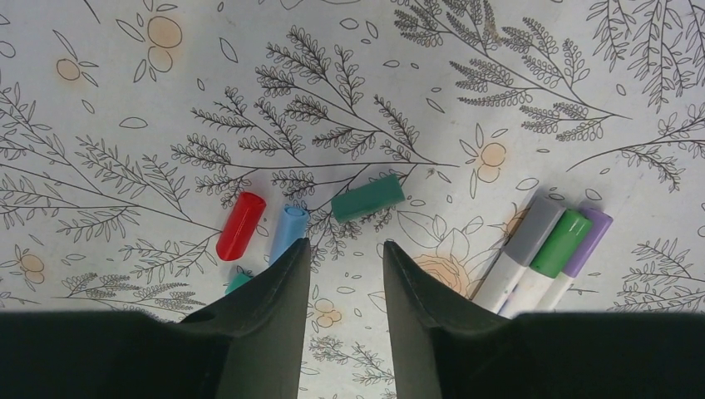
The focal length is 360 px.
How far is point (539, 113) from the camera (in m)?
0.144
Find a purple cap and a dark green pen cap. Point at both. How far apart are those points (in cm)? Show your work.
Purple cap: at (600, 219), depth ≈ 15.2 cm
Dark green pen cap: at (571, 229), depth ≈ 15.1 cm
Gap across the image ≈ 1.3 cm
Depth gap = 15.2 − 15.1 = 0.1 cm
Distance = √(gap across the image² + depth gap²) = √(1.3² + 0.1²) = 1.3 cm
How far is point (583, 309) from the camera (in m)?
0.181
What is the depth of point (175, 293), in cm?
17.7
